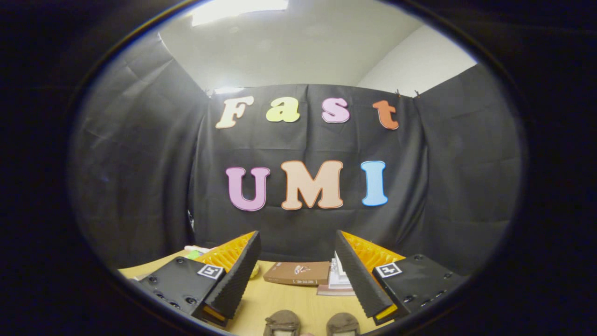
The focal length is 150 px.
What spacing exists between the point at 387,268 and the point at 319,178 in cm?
83.8

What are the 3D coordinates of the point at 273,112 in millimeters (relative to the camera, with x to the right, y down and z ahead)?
(-209, -511, 1019)

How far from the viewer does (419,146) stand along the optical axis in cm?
82.1

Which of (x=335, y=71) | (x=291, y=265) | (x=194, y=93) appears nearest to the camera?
(x=291, y=265)

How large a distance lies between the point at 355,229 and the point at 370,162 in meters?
0.473

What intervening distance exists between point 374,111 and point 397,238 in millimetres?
1009

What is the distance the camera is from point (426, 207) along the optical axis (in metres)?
0.756

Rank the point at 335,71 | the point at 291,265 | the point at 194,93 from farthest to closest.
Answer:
the point at 335,71, the point at 194,93, the point at 291,265

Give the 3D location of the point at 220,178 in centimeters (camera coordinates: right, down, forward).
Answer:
(-56.2, 3.2, 94.5)

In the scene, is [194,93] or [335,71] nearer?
[194,93]

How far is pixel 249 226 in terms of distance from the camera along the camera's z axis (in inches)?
34.37

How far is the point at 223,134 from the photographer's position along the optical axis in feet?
3.348

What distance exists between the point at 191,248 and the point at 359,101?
59.20 inches

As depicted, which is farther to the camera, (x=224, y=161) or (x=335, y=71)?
(x=335, y=71)

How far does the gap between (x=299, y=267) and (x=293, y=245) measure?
0.887 feet

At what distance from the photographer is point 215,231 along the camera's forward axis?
868 millimetres

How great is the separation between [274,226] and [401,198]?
2.662 ft

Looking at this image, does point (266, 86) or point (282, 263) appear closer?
point (282, 263)

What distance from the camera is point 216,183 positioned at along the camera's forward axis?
935 millimetres

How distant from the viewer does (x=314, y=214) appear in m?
0.862

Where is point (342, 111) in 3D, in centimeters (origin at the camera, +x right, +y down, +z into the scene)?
(28.3, -50.1, 97.0)

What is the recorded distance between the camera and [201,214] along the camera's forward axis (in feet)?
2.863

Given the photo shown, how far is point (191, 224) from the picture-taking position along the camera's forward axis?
0.844 meters
